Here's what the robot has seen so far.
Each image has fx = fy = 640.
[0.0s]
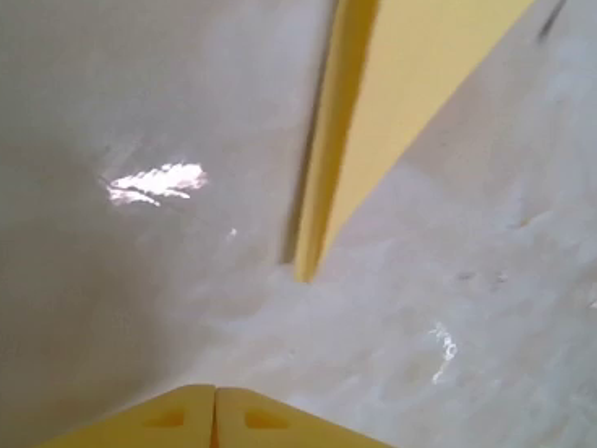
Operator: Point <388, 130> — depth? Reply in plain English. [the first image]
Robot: About 10.9 centimetres from the camera.
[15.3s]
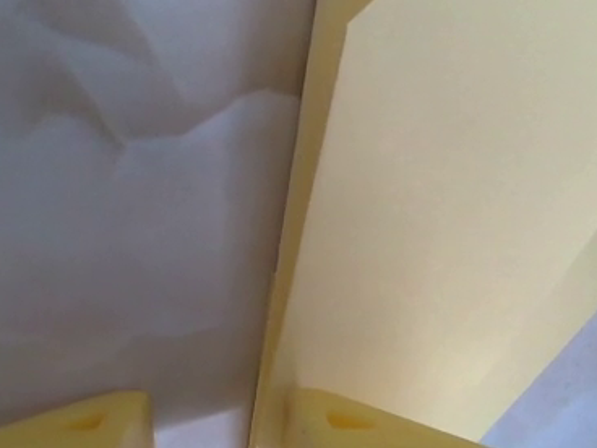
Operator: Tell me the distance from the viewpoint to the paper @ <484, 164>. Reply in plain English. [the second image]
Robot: 10.7 centimetres from the camera.
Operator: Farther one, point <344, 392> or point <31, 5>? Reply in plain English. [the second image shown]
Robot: Point <344, 392>.
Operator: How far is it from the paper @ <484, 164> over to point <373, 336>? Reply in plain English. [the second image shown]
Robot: Roughly 3.3 centimetres.
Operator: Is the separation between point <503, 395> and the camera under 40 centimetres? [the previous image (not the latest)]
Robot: yes
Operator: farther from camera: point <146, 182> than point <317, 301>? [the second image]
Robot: no
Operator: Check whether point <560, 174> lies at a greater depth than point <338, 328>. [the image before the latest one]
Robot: yes
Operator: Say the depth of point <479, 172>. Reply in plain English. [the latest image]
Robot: I'd say 10.7 centimetres.
